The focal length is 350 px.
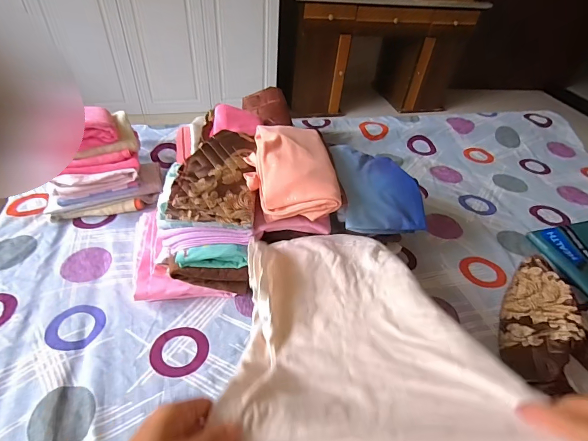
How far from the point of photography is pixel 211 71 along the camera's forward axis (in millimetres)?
1691

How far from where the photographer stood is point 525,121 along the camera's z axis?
1.21 metres

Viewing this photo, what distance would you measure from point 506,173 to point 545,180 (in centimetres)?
10.8

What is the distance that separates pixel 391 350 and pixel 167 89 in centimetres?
168.1

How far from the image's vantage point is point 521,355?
60.4cm

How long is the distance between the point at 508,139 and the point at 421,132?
30.5 centimetres

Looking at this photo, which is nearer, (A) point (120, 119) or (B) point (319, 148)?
(B) point (319, 148)

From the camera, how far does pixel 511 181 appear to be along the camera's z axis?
102.6 centimetres

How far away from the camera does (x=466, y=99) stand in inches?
84.23

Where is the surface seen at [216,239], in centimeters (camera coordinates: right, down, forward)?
(-14.0, 3.4, 62.6)

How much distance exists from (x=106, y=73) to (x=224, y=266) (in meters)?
1.42

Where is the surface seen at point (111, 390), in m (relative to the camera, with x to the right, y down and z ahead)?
(-0.282, 0.263, 0.539)

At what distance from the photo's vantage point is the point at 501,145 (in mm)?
1141

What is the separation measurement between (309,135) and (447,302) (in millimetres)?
437

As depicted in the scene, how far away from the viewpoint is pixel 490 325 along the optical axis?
66.9 centimetres

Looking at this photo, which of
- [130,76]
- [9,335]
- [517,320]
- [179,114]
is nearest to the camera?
[9,335]

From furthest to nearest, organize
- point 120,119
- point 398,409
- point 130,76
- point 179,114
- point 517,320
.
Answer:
point 179,114
point 130,76
point 120,119
point 517,320
point 398,409

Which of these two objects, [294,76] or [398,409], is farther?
[294,76]

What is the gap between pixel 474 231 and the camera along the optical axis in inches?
33.71

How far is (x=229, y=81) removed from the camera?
5.670ft

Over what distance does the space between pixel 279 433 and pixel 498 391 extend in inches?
7.30

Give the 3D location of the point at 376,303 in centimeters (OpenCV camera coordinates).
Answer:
(12.5, 12.7, 53.1)

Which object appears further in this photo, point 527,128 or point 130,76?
point 130,76
